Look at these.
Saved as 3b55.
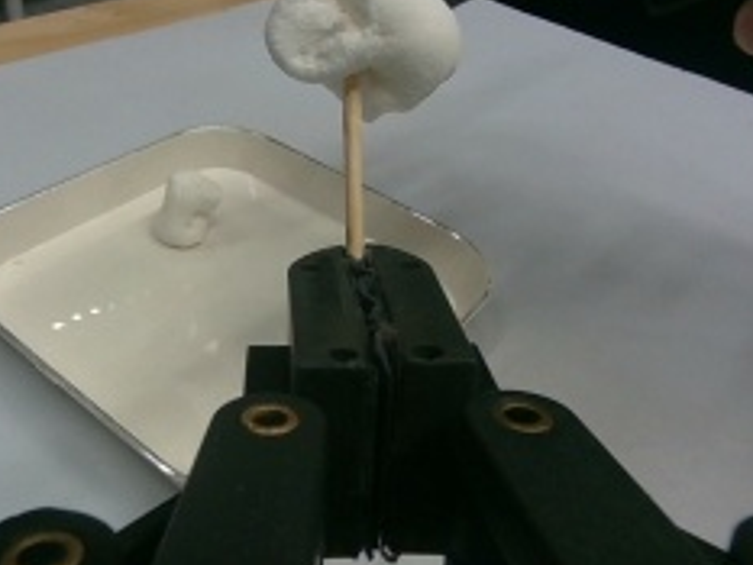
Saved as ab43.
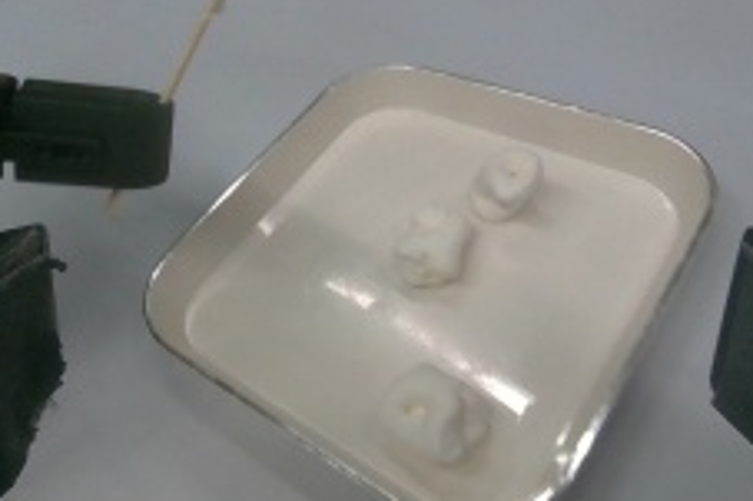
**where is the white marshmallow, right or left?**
Right

